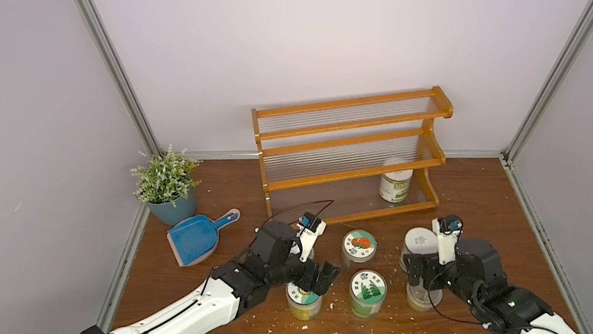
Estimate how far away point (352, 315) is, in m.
0.891
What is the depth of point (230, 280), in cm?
59.8
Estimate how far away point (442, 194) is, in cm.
112.8
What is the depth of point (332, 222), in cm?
103.4
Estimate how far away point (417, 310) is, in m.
0.888
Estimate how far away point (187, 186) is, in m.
0.978
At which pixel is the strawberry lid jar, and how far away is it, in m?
(358, 246), 0.916 m
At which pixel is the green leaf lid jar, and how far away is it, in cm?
(368, 288), 84.5 cm
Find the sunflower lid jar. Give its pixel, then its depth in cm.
(303, 305), 82.7 cm
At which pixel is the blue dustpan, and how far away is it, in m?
(192, 238), 1.028 m
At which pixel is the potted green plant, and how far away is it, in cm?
(166, 182), 97.2 cm
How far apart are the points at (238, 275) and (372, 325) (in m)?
0.411
